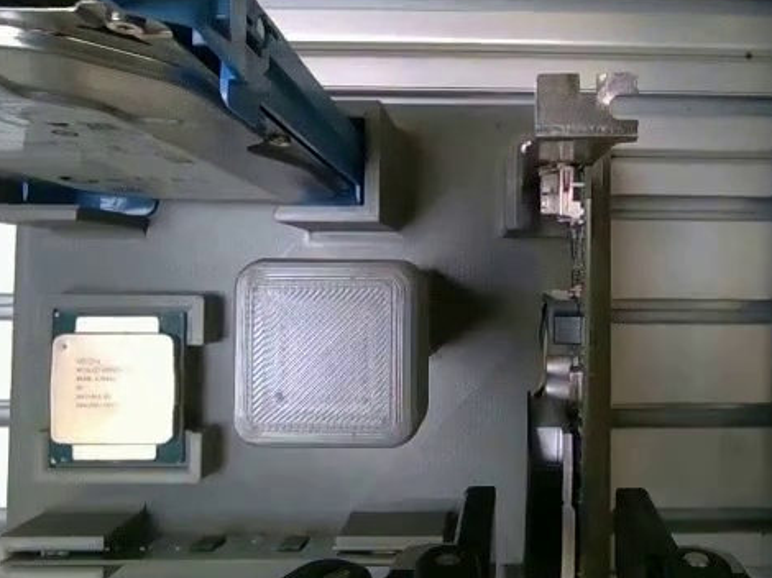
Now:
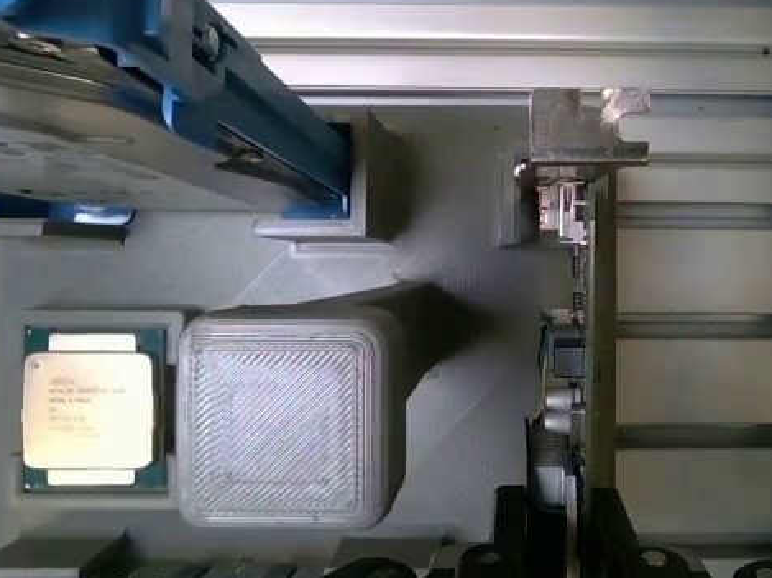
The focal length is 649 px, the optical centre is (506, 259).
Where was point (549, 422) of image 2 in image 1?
[549, 388]
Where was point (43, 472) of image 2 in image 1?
[69, 447]
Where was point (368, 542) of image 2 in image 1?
[373, 517]
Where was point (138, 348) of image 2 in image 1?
[161, 330]
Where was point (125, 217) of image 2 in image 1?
[148, 208]
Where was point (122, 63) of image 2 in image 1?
[196, 41]
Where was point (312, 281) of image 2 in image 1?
hidden
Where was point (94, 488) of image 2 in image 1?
[117, 463]
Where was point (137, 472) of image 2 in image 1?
[158, 447]
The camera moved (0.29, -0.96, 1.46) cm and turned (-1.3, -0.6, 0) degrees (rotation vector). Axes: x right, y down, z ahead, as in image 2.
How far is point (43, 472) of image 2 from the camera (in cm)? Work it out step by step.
Match in image 1: (69, 447)
Lens distortion: small
With the camera's turn undone = (69, 447) rotated by (1.3, 0.6, 0) degrees = (81, 430)
Shift in y = 430 - 472 = -42 px
Pixels from centre = 430 - 259 = 171 px
Depth = (focal length * move down - pixels from centre * move ahead) / shift = (649 * (-0.96) - 171 * 1.46) / (-42) = (-623.04 - 249.66) / (-42) = -872.7 / (-42) = 20.8 cm
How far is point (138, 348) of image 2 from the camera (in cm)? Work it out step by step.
Match in image 1: (161, 330)
Lens distortion: small
With the camera's turn undone = (161, 330) rotated by (1.3, 0.6, 0) degrees = (170, 315)
Shift in y = 315 - 348 = -33 px
Pixels from centre = 315 - 259 = 56 px
Depth = (focal length * move down - pixels from centre * move ahead) / shift = (649 * (-0.96) - 56 * 1.46) / (-33) = (-623.04 - 81.76) / (-33) = -704.8 / (-33) = 21.4 cm
